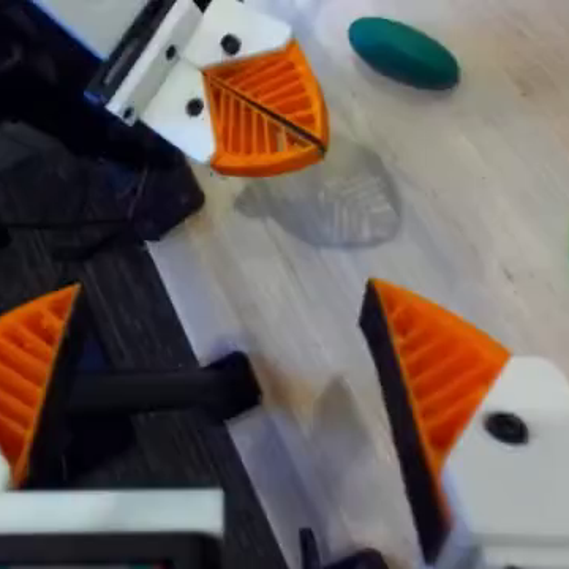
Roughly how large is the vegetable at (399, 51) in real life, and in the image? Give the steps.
Real span ~ 9.3 cm
Opposite edges: (348, 29), (459, 78)
Span in pixels = sqrt((459 - 348)**2 + (78 - 29)**2) = 121 px
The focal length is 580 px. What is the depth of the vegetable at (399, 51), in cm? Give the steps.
Depth = focal length * real span / span in pixels = 580 * 9.3 / 121 = 44.6 cm
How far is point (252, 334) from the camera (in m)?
0.473
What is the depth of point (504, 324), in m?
0.388
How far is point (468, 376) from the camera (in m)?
0.131
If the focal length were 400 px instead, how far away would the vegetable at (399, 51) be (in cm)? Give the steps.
Depth = focal length * real span / span in pixels = 400 * 9.3 / 121 = 30.7 cm
